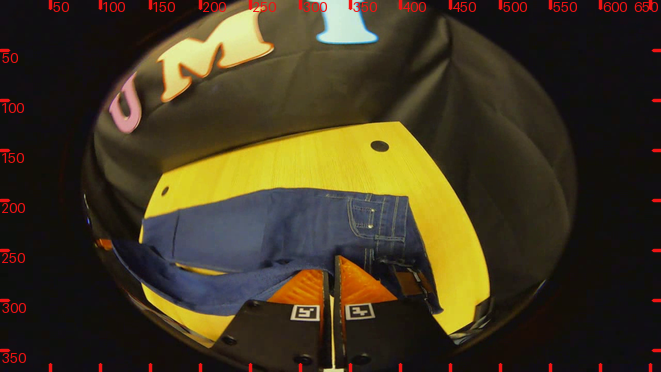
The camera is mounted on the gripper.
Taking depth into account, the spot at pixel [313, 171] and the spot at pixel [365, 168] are 11.8 cm apart.
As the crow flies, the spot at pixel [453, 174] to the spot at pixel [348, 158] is 60.8 cm.
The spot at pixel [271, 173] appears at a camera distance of 37.4 cm.
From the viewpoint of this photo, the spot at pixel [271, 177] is 36.6 cm away.
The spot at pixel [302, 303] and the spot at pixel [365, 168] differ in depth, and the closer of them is the spot at pixel [302, 303].
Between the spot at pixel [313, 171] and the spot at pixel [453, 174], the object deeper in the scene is the spot at pixel [453, 174].
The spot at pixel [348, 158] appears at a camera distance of 38.9 cm.
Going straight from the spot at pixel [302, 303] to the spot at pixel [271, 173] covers 35.0 cm.
